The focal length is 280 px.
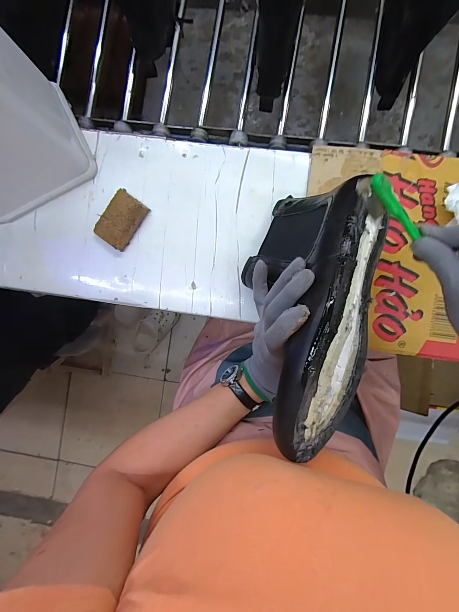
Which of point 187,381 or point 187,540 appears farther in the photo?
point 187,381

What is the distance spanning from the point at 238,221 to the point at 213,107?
1.222 feet

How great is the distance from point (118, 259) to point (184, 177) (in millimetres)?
146

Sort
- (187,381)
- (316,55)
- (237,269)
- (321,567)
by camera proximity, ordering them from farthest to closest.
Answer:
1. (316,55)
2. (187,381)
3. (237,269)
4. (321,567)

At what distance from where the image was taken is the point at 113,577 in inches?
7.20

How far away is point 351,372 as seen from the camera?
0.791ft

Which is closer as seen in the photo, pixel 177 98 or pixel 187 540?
pixel 187 540

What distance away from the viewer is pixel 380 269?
366 mm

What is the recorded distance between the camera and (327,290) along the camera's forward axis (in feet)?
0.711

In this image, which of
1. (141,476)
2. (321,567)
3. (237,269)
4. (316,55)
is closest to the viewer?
(321,567)

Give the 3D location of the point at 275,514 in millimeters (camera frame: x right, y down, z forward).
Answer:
(28, 128, 174)

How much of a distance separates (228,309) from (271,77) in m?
0.326

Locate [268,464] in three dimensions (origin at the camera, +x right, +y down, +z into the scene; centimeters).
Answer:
(2.8, 11.5, 20.5)

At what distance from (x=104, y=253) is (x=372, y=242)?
33.6cm

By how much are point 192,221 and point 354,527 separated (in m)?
0.356

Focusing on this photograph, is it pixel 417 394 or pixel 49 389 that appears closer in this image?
pixel 417 394

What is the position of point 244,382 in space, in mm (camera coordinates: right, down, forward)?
(17, 89, 330)

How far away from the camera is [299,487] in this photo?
0.622 ft

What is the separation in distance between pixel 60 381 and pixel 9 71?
1.246m

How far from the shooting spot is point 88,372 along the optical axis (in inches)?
49.79

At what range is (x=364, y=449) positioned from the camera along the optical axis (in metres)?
0.341

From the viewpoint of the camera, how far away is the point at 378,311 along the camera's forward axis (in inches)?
14.34

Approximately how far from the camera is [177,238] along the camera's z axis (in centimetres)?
39.1
